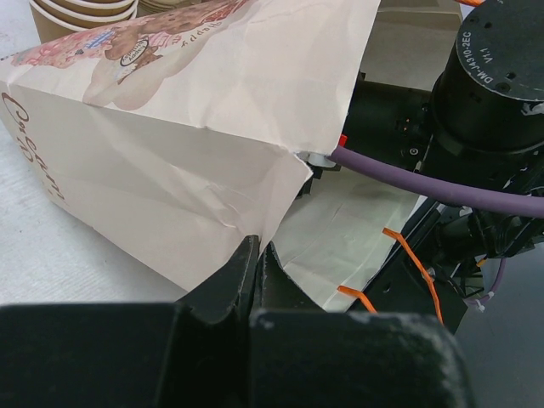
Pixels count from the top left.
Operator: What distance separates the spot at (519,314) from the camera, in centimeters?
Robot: Roughly 55.5 cm from the viewpoint.
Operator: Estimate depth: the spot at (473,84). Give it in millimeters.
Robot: The camera is 136 mm from the spot at (473,84).
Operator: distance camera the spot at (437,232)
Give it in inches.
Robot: Its depth is about 19.9 in.
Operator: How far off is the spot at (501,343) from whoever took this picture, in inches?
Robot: The spot at (501,343) sits about 20.0 in away.
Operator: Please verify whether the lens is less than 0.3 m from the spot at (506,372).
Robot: Nope.
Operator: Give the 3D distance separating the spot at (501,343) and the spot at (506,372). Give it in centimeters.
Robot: It's about 4.0 cm.
